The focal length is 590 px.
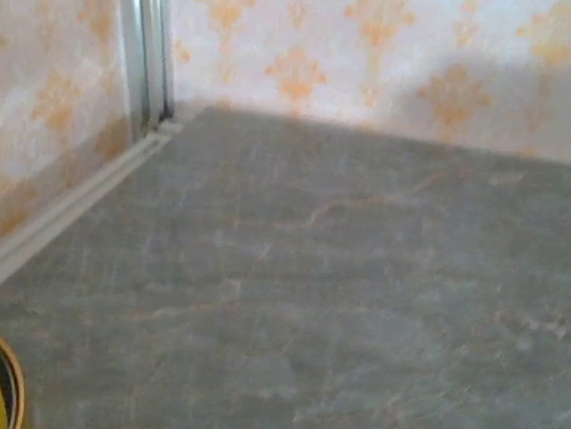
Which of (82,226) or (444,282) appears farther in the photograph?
(82,226)

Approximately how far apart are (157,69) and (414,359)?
397 mm

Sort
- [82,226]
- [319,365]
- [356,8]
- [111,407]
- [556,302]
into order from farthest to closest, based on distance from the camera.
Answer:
[356,8] > [82,226] > [556,302] > [319,365] > [111,407]

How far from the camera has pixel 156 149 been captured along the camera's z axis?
484mm

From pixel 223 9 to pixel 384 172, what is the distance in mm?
221

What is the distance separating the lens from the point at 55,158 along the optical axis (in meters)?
0.48

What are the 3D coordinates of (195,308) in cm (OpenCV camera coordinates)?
(-4.8, 5.0, 31.5)

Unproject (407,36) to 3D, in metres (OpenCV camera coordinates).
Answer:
(0.104, -0.152, 0.490)

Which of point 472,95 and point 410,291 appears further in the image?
point 472,95

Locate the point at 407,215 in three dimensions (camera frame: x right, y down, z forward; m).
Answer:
(0.083, 0.001, 0.402)

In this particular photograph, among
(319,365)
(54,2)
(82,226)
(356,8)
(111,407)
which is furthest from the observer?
(356,8)

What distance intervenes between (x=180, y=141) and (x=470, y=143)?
0.825ft

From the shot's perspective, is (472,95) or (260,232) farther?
(472,95)

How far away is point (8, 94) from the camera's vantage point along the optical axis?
1.385ft

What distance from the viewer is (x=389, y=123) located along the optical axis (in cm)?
53.1

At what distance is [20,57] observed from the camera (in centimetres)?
42.5

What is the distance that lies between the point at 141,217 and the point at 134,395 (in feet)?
0.49

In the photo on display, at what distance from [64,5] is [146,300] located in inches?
10.73

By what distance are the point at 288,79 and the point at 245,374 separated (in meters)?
0.33

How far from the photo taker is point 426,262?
358 mm

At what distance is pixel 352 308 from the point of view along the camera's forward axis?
32.0cm

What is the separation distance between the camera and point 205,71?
0.57 m

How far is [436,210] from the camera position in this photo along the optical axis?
411mm
